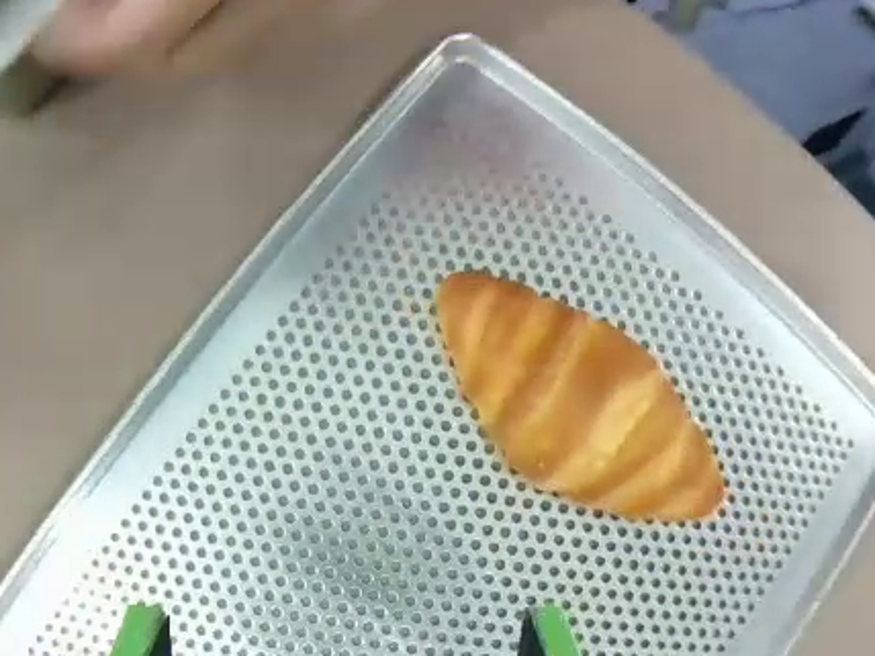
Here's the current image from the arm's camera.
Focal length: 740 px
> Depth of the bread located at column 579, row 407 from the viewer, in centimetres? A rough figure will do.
27 centimetres
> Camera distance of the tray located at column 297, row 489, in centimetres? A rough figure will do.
32 centimetres
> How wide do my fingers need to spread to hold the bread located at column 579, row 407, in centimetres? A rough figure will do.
7 centimetres
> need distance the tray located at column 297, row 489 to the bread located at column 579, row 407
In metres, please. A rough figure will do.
0.12 metres
